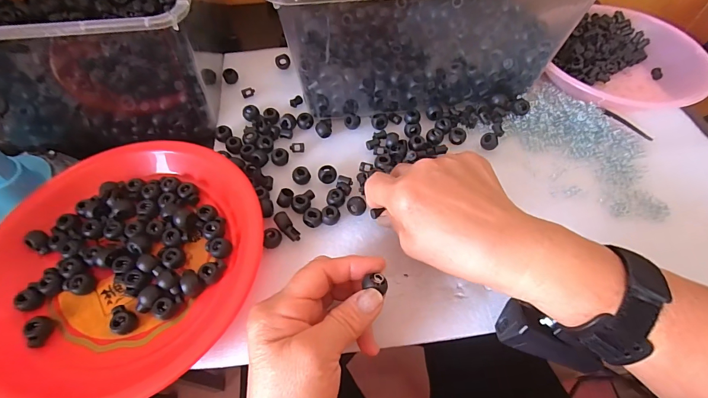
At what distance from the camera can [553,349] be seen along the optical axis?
24.9 cm

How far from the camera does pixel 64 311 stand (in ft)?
0.937

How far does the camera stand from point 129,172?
1.145ft

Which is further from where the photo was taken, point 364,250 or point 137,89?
point 137,89

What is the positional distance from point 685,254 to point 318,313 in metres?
0.415

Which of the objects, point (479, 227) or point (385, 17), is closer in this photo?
point (479, 227)

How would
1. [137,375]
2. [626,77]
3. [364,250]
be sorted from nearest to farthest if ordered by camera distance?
[137,375] → [364,250] → [626,77]

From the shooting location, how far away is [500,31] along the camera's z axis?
393mm

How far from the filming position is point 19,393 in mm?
232

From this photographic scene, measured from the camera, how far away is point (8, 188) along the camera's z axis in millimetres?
327

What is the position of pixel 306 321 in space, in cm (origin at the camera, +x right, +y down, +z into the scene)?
(-3.0, 7.6, 22.0)

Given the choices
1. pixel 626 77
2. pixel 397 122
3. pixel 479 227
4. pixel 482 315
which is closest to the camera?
pixel 479 227

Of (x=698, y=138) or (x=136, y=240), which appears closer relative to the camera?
(x=136, y=240)

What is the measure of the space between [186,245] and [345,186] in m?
0.149

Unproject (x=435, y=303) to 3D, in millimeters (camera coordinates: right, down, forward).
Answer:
(67, 86, 289)

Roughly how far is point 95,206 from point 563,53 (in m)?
0.533

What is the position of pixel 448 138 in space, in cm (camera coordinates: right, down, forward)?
(10.0, -6.3, 37.4)

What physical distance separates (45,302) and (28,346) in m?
0.036

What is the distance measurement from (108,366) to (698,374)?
37.5 cm

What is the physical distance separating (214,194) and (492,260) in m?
0.252

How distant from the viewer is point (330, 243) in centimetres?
31.5

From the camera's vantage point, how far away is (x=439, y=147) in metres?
0.365

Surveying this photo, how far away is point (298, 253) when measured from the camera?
1.019 feet
